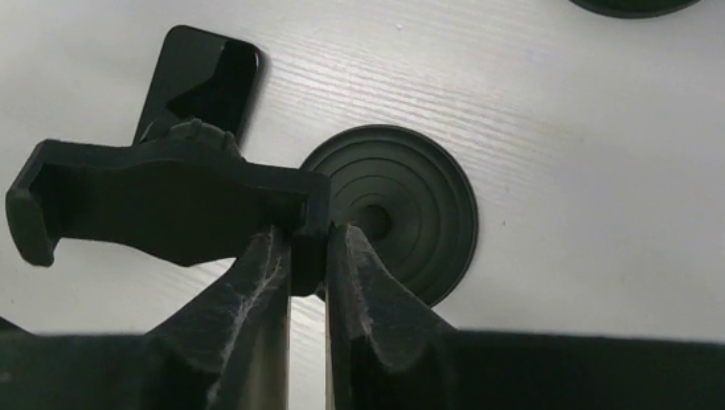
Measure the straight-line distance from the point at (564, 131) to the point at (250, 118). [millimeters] 185 mm
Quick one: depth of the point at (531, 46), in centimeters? 32.3 cm
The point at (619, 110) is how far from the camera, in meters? 0.316 m
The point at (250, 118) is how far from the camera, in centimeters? 35.3 cm
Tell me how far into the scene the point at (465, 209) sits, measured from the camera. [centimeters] 32.0 cm
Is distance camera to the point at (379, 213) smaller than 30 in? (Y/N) Y
